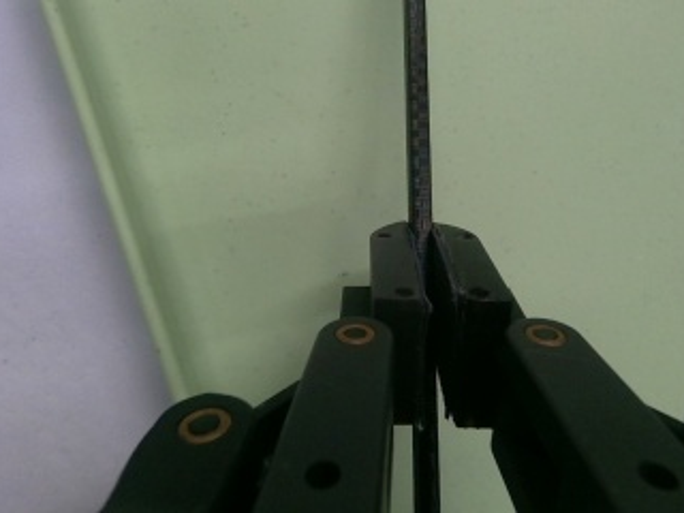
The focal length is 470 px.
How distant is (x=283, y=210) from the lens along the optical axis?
0.118 m

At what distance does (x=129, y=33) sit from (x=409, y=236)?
0.084 m

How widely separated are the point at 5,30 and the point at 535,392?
0.135m

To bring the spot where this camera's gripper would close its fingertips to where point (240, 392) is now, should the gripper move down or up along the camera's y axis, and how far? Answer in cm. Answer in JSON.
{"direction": "down", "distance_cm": 2.9}

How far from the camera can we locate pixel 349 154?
0.413 feet

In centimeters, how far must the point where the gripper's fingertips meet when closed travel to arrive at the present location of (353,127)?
4.4

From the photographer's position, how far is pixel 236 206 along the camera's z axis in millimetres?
115

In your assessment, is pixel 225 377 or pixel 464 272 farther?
pixel 225 377

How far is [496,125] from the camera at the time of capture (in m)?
0.143

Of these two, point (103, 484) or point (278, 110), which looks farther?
point (278, 110)

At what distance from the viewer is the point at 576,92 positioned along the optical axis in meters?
0.155

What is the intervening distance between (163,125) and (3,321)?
5.5cm

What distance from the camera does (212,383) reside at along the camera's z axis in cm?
10.6

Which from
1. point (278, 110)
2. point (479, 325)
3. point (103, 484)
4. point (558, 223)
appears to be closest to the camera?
point (479, 325)

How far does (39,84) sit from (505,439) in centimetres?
12.4

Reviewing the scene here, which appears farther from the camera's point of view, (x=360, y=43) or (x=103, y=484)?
(x=360, y=43)

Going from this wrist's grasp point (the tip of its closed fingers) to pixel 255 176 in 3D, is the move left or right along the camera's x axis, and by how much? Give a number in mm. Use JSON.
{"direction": "left", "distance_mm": 39}

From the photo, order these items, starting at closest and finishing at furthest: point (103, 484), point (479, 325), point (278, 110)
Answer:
point (479, 325)
point (103, 484)
point (278, 110)

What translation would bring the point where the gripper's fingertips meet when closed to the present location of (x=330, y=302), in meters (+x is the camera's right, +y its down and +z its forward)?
(-0.020, 0.010, 0.007)

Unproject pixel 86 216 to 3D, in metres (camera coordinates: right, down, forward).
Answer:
(-0.058, -0.009, 0.109)

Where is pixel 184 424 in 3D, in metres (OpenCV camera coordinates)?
(-0.019, 0.021, 0.059)

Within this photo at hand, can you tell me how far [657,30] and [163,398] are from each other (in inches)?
8.47

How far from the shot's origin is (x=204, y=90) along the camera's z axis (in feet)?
0.387

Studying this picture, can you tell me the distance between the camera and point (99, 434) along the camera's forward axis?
0.103 metres

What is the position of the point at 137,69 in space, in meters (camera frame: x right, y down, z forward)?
(-0.049, -0.045, 0.114)

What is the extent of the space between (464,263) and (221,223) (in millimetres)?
59

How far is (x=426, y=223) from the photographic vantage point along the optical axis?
0.345ft
